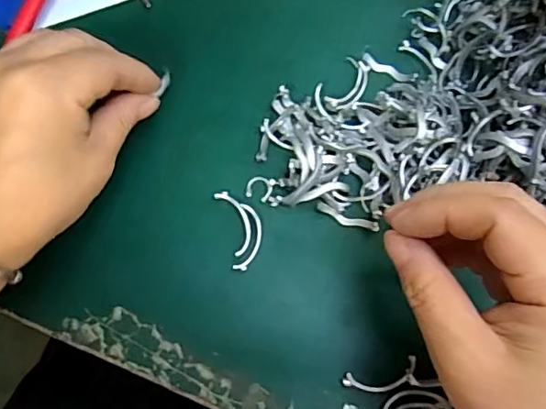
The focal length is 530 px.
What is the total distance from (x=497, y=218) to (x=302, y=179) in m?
0.108

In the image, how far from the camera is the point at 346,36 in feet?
1.008

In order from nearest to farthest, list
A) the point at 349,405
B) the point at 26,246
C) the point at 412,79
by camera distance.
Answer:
the point at 26,246 → the point at 349,405 → the point at 412,79

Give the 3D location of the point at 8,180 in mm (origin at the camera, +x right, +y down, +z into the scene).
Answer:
(-106, -10, 213)

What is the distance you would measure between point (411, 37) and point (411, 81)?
28 millimetres

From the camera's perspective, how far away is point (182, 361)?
0.266 metres

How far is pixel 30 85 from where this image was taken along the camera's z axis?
20.9 cm

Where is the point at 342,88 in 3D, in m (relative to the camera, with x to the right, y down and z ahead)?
(0.039, -0.066, 0.300)

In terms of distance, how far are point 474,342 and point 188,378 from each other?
0.460 feet

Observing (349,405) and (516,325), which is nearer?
(516,325)

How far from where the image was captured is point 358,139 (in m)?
0.287

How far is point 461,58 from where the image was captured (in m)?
0.294

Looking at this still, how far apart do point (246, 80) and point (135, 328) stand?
0.488 feet

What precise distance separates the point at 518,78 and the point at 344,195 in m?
0.108

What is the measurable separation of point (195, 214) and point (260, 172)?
0.041 m

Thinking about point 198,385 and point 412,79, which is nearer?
point 198,385

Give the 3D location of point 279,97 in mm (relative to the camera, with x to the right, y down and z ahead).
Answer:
(4, -58, 290)

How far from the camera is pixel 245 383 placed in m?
0.264

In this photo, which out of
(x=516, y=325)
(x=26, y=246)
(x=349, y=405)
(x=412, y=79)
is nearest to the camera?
(x=516, y=325)

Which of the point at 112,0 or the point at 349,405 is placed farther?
the point at 112,0

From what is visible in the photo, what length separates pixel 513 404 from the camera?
0.184 metres

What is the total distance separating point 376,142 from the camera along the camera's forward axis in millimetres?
283

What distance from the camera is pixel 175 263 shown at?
0.905ft
